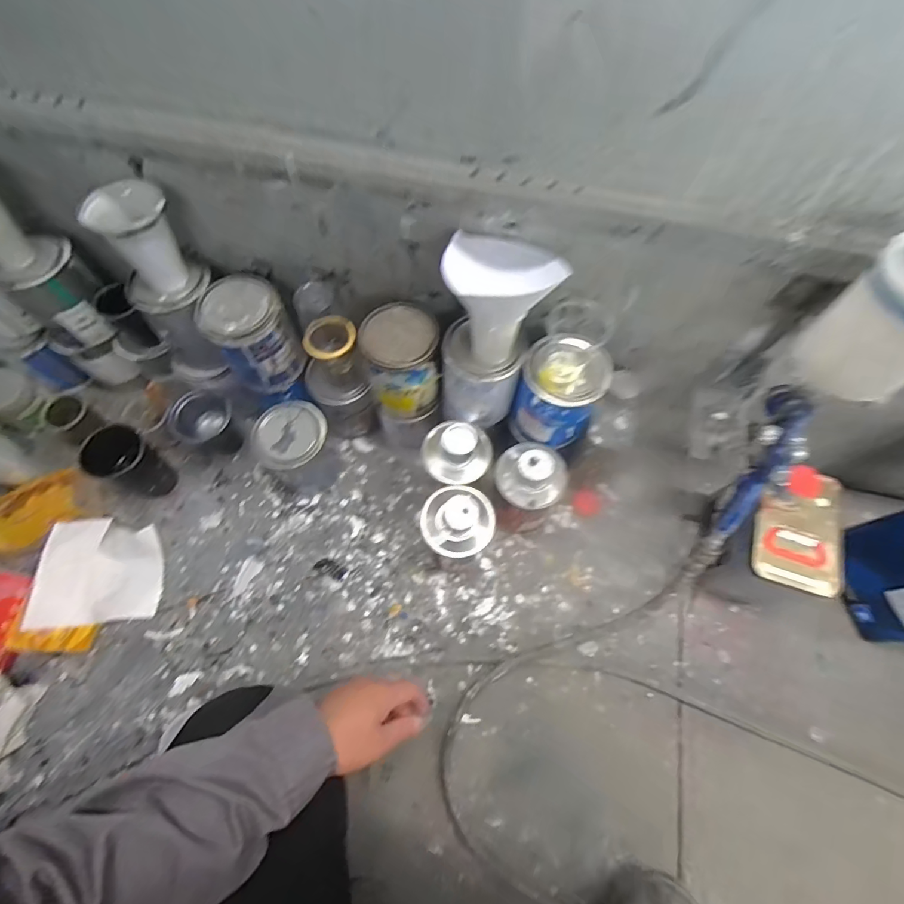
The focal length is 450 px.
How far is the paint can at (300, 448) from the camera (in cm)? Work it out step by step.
Opposite edges: (297, 400), (297, 493)
Real size ~ 15.2 cm
Size in pixels = 493 - 400 = 93 px
Depth = focal length * real size / size in pixels = 450 * 15.2 / 93 = 73.5 cm
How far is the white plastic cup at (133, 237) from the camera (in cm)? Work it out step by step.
Opposite edges: (90, 192), (187, 282)
Real size ~ 16.7 cm
Size in pixels = sqrt((187 - 90)**2 + (282 - 192)**2) = 132 px
Depth = focal length * real size / size in pixels = 450 * 16.7 / 132 = 56.9 cm
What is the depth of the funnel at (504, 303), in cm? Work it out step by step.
Opposite edges: (554, 254), (475, 363)
Real size ~ 16.0 cm
Size in pixels = sqrt((554 - 475)**2 + (363 - 254)**2) = 135 px
Depth = focal length * real size / size in pixels = 450 * 16.0 / 135 = 53.3 cm
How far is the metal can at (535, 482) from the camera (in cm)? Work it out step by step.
Opposite edges: (530, 442), (530, 530)
Real size ~ 13.3 cm
Size in pixels = 530 - 442 = 88 px
Depth = focal length * real size / size in pixels = 450 * 13.3 / 88 = 68.0 cm
